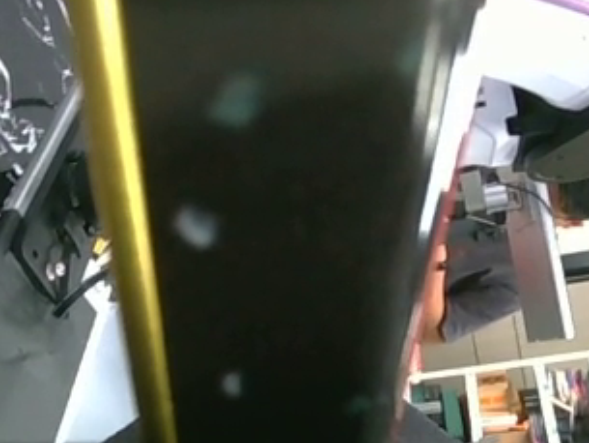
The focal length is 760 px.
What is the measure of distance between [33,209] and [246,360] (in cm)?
50.7

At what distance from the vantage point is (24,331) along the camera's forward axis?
50.6 cm

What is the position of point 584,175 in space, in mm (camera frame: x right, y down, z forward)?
(208, -33, 538)

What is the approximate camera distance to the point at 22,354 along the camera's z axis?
0.499 m

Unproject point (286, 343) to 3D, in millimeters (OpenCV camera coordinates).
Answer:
(-1, 10, 62)

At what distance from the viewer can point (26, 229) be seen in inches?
20.52

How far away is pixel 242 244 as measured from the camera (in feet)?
0.191

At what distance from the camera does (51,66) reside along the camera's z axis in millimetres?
609

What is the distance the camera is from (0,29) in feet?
1.798

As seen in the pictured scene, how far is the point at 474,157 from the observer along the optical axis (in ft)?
1.740

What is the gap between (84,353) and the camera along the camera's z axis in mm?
113

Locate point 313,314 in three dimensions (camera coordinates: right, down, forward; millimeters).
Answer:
(2, 8, 62)

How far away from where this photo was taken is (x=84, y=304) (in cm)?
58.6

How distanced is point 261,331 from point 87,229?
21.86 inches
